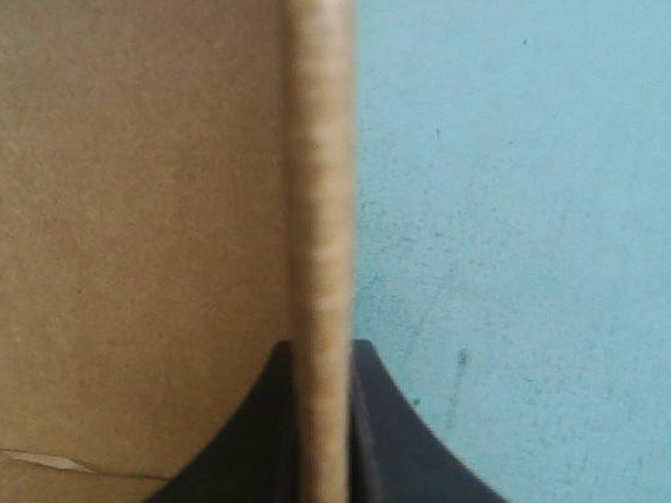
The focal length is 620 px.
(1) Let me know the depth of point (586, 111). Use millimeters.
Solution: Around 403 millimeters.
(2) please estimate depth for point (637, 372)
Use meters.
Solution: Looks like 0.374 meters.
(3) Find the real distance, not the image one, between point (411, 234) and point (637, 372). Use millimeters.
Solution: Around 151 millimeters, point to point.
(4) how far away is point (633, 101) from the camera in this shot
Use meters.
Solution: Estimated at 0.404 meters.
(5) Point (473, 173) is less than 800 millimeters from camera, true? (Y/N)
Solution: Y
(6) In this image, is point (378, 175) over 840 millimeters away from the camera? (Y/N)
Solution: N
